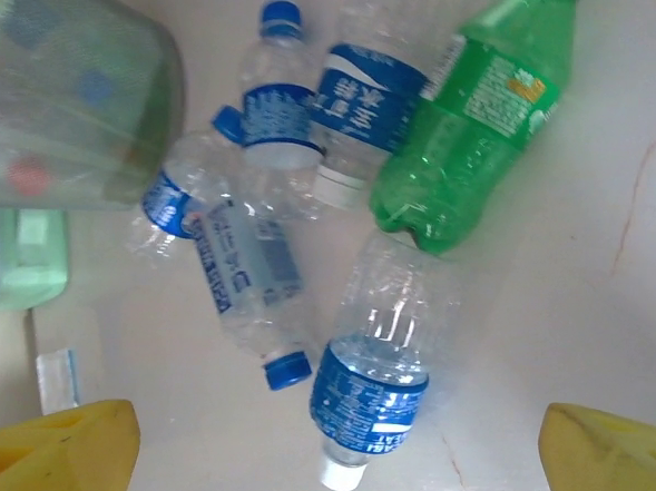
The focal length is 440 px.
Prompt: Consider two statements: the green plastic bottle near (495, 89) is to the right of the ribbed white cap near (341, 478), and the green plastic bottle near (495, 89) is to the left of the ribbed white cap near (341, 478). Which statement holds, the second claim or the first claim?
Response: The first claim

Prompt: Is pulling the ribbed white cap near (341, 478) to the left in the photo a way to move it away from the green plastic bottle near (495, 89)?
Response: Yes

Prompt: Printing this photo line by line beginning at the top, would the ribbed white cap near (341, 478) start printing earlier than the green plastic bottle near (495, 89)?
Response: No

